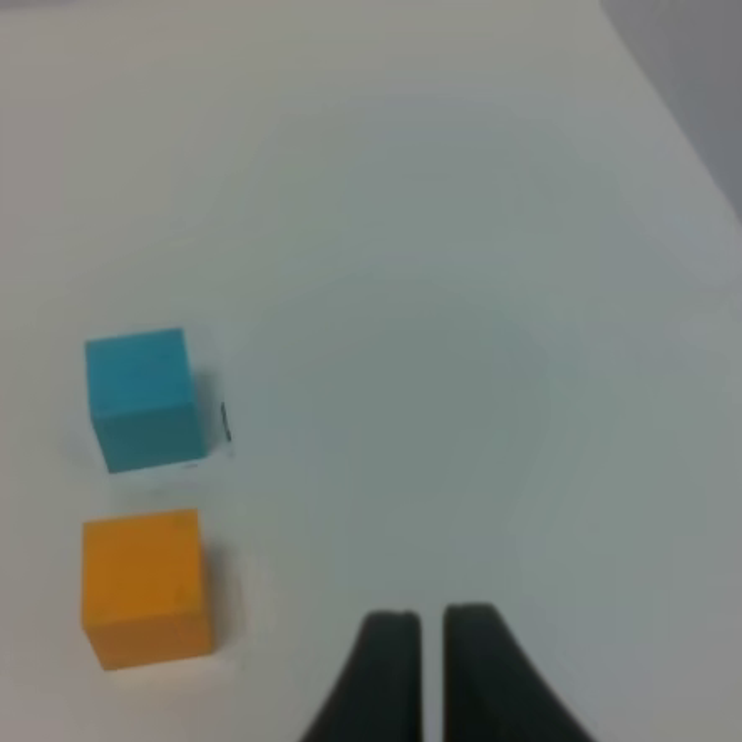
Give me the depth of the orange cube at (144,603).
(A) 351 millimetres (B) 76 millimetres (C) 36 millimetres (D) 164 millimetres
Answer: (A)
How far forward must the end effector still travel before its fingertips come level with the matte blue cube at (141,389)?
(A) 473 millimetres (B) 803 millimetres (C) 279 millimetres
Answer: (C)
Camera view: the orange cube at (144,603) left or right of the gripper?
(A) right (B) left
Answer: (B)
